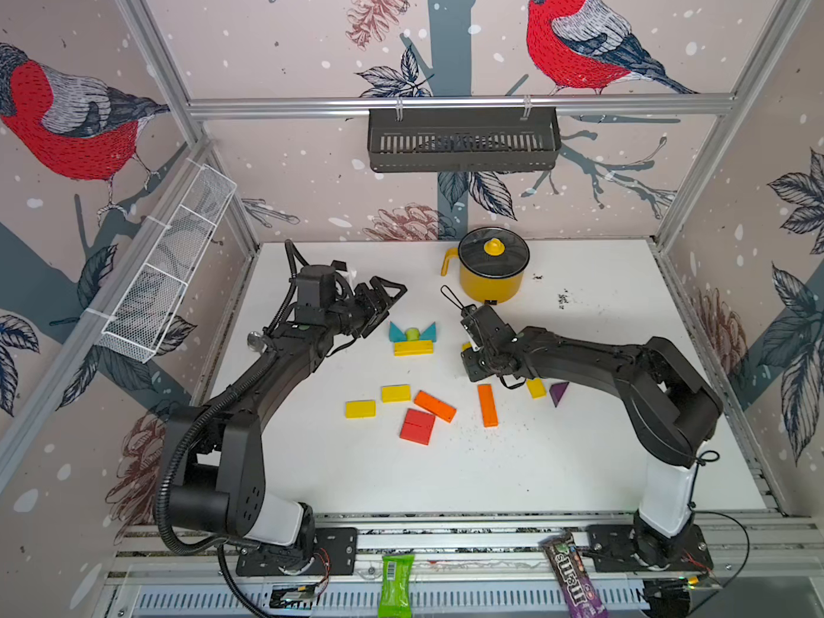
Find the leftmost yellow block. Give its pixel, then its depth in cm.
(354, 409), 91.3 cm
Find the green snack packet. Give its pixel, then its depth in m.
(397, 570), 0.715 m
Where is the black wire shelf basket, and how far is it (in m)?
(433, 139), 1.075 m
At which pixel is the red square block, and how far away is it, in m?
(417, 426), 0.907 m
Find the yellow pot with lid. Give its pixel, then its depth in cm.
(492, 262), 106.3 cm
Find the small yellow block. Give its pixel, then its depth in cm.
(401, 395), 92.4 cm
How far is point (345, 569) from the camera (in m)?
0.73
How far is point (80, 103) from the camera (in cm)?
70.3
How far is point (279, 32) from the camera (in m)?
0.85
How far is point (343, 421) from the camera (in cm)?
90.4
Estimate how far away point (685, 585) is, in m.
0.71
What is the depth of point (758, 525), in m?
0.78
